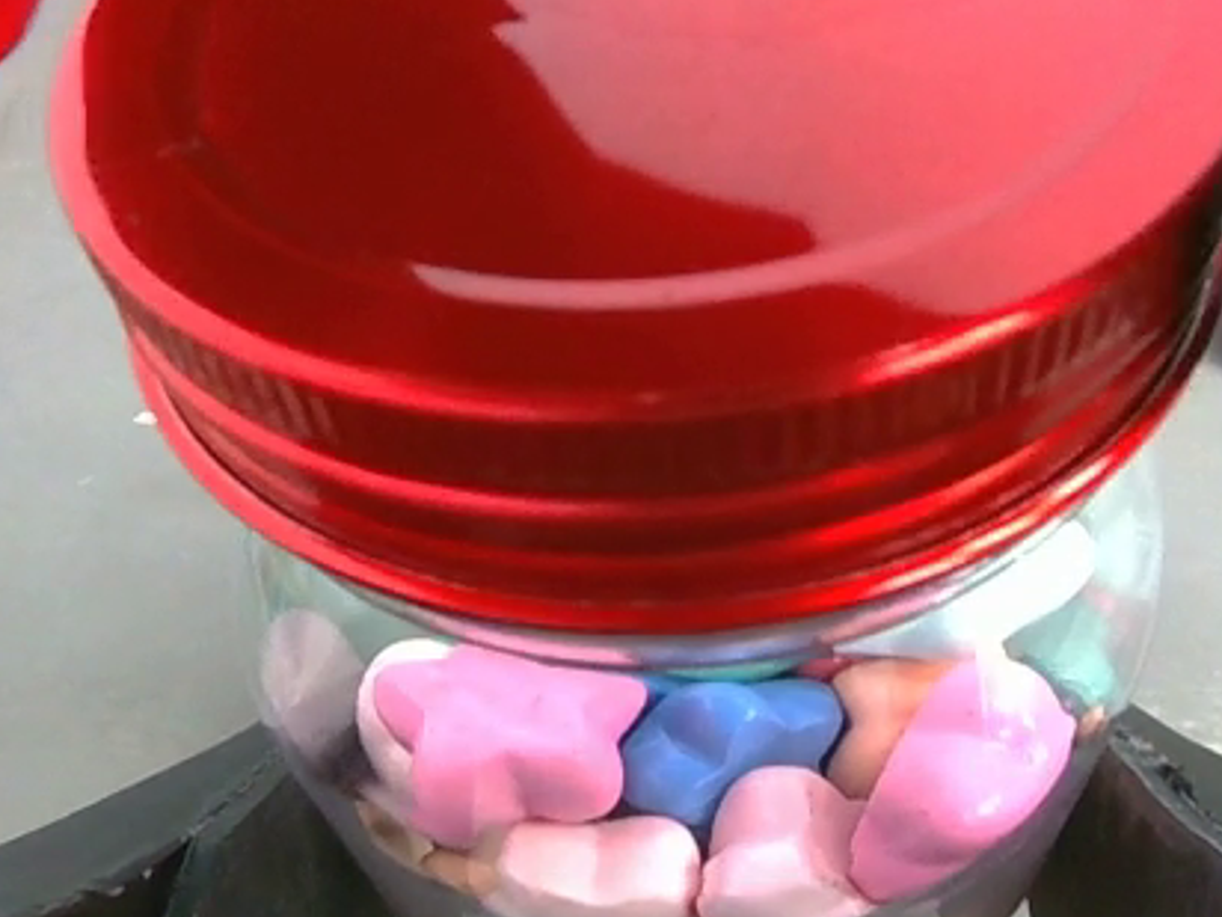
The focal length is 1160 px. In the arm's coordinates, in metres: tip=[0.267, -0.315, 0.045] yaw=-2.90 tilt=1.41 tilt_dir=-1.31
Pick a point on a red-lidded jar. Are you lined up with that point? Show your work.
Red-lidded jar: at (654, 232)
Spot straight below the gripper: (713, 667)
Gap right in the image ≈ 0.010 m (measured parallel to the ground, though from here the point appears left of the landing spot)
Gap up in the image ≈ -0.021 m (measured parallel to the ground, though from here the point appears above the landing spot)
Image right, in the arm's axes = (cos(yaw), sin(yaw)) = (cos(-2.90), sin(-2.90)) = (-0.971, -0.239)
Image up, in the arm's axes = (-sin(yaw), cos(yaw)) = (0.239, -0.971)
Move = gap right × image right + gap up × image up = 0.010 × (-0.971, -0.239) + (-0.021) × (0.239, -0.971) = (-0.015, 0.018) m
Target = tip + move = (0.267, -0.315) + (-0.015, 0.018) = (0.252, -0.297) m
Distance to move = √((-0.015)² + 0.018²) = 0.023 m
Lined up (within 0.02 m)? 0.023 ≥ 0.02, so no
